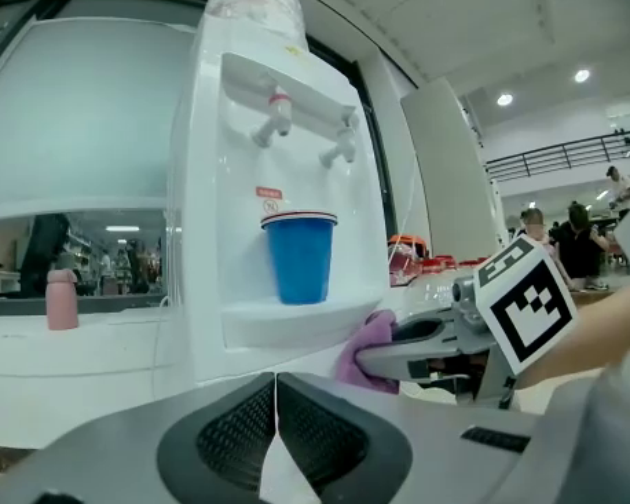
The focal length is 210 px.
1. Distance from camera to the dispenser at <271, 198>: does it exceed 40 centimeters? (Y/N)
N
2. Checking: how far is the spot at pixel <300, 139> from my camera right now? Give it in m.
0.280 meters
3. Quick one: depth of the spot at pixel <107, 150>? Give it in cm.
53.0 centimeters
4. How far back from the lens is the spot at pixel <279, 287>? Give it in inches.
7.2 inches
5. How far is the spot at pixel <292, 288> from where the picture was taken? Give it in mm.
178 millimeters
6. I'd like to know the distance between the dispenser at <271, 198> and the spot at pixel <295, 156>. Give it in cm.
8.0 centimeters
